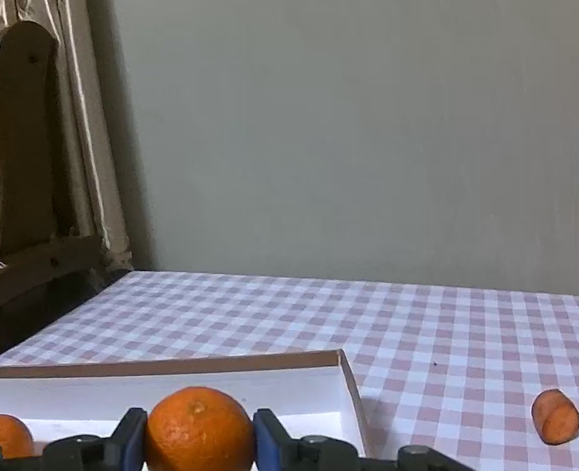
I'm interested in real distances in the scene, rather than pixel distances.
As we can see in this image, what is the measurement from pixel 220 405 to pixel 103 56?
0.652m

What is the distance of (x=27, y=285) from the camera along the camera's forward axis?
48.5cm

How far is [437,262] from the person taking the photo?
52.0cm

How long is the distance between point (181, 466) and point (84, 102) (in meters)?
0.604

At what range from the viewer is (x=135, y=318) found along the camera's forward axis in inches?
18.44

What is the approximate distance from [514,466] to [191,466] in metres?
0.200

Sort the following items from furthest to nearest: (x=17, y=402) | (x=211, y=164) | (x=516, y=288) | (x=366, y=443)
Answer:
1. (x=211, y=164)
2. (x=516, y=288)
3. (x=17, y=402)
4. (x=366, y=443)

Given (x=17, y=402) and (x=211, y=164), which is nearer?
(x=17, y=402)

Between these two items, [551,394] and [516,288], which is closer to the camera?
[551,394]

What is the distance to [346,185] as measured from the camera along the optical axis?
0.545 metres

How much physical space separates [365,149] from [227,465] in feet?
1.491

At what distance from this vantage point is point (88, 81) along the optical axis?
0.594 m

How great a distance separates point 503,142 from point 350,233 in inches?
8.40

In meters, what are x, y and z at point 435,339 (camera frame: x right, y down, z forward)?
(0.125, 0.082, 0.372)

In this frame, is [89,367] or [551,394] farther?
[89,367]

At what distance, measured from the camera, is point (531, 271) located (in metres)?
0.477

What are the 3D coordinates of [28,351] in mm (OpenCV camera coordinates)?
(-261, 113, 403)

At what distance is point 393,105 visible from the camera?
1.639ft

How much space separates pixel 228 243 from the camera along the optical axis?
2.061 ft

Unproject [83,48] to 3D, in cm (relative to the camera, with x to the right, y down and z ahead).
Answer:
(-27.8, -28.0, 58.3)

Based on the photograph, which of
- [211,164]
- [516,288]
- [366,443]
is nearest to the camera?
[366,443]

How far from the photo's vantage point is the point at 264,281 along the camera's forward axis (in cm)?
54.1

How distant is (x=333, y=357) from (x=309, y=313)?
17.3 cm
